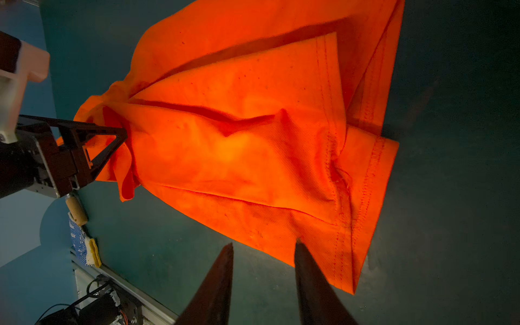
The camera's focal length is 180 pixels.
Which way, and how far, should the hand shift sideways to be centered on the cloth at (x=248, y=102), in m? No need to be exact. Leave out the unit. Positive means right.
-0.01
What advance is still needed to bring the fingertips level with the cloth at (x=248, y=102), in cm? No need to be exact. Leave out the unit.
12
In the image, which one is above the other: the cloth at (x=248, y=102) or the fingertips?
the cloth at (x=248, y=102)
